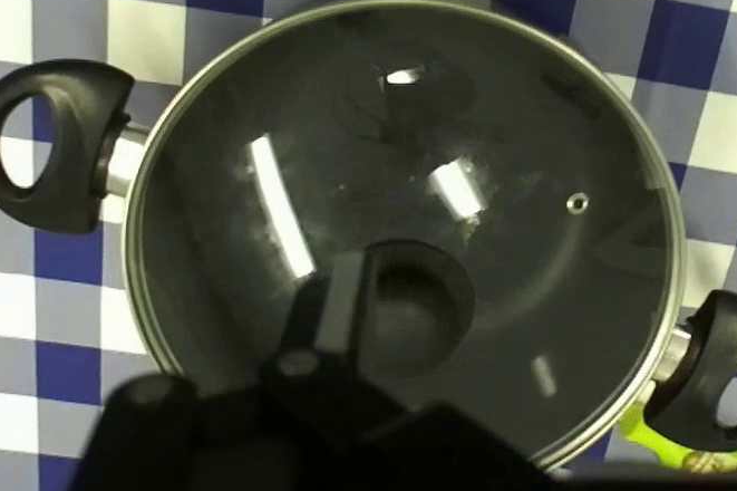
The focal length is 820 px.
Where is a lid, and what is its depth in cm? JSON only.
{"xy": [399, 128], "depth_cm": 42.6}
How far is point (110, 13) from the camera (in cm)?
43.2
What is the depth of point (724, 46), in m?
0.430
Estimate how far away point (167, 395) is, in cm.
10.5
